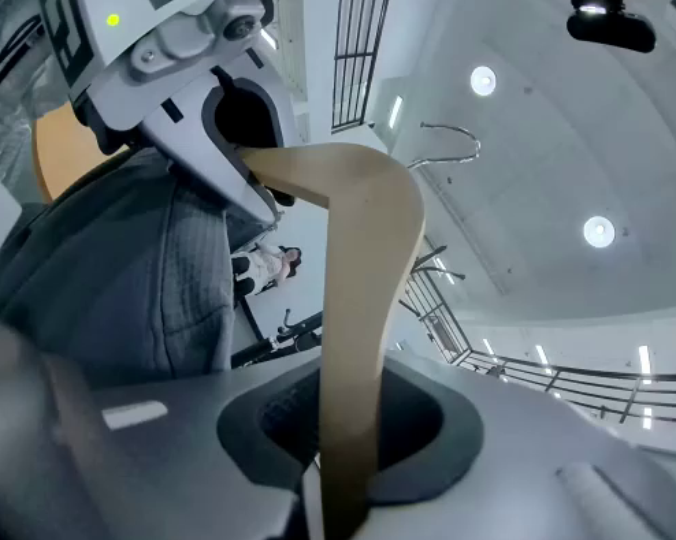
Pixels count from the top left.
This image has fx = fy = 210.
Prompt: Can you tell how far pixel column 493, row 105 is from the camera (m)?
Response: 2.678 metres.

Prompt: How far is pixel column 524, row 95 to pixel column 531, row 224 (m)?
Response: 2.802 metres.

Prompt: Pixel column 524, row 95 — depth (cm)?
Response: 206.9 centimetres.

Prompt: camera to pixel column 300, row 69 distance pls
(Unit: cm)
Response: 249.4 centimetres.

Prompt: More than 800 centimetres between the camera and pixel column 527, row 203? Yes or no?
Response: No.

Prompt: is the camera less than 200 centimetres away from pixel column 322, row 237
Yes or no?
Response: No.

